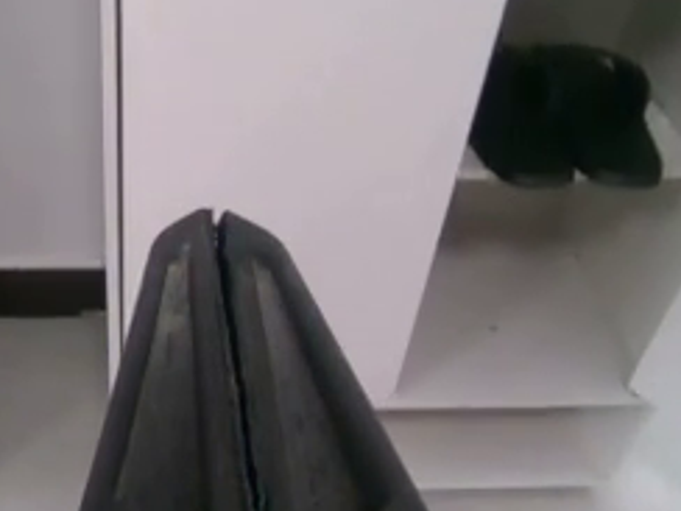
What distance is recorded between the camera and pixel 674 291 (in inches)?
30.44

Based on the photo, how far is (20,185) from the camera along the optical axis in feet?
2.83

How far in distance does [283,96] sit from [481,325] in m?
0.37

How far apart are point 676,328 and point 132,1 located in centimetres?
49.8

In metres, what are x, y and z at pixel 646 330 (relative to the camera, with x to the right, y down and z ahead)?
(0.241, 0.062, 0.817)

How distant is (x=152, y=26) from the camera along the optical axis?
0.52 m

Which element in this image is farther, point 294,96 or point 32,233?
point 32,233

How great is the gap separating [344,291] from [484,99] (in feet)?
0.63

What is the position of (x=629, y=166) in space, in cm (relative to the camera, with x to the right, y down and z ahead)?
(20.2, -6.4, 72.6)

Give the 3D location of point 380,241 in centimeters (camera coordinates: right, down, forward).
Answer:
(2.5, -0.9, 66.4)

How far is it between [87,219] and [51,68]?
6.77 inches

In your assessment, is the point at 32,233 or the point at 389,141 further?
the point at 32,233

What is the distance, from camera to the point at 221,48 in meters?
0.54

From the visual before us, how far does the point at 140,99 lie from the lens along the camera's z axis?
1.799ft

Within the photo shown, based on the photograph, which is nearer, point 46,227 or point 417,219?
point 417,219

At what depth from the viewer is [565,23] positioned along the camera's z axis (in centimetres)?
87.1

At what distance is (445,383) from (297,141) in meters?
0.30

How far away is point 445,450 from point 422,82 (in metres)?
0.40

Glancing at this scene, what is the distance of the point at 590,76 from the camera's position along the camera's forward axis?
0.79 metres

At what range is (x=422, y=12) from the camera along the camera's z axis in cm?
55.5

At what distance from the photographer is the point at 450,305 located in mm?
879
